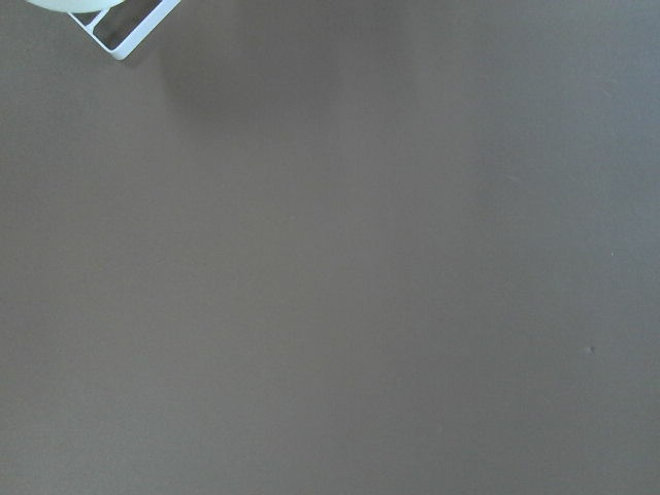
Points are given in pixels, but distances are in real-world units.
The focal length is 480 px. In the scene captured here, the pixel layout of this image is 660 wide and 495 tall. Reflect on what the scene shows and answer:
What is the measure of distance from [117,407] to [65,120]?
202 mm

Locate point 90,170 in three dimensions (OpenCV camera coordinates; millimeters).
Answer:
(-165, -55, 330)

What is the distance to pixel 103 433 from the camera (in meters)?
0.33

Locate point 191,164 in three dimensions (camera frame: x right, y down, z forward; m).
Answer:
(-0.096, -0.059, 0.332)

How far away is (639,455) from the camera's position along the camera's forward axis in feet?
1.13

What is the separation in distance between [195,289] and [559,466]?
0.29 metres

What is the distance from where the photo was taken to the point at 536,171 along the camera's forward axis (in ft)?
1.13

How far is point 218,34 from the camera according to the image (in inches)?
13.07

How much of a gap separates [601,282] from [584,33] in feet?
0.59

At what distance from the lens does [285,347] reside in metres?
0.33

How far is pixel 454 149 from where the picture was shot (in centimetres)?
33.9

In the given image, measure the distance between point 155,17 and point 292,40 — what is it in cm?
9.5

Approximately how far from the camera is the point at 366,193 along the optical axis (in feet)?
1.10

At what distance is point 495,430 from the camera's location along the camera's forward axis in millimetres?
338

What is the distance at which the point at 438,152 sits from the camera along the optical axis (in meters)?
0.34

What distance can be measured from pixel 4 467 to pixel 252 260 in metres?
0.23

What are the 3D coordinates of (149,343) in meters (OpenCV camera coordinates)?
(-0.126, 0.065, 0.333)

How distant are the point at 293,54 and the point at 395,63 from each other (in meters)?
0.07
